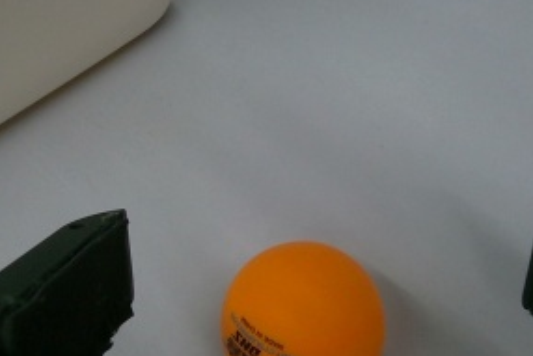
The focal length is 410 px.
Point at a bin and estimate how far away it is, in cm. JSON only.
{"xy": [4, 54], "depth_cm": 14.3}
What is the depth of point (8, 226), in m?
0.146
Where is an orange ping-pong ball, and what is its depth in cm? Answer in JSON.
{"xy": [304, 325], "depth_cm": 8.4}
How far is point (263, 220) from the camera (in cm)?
14.0
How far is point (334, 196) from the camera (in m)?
0.143
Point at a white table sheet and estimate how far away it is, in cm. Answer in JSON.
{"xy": [377, 110], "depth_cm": 16.4}
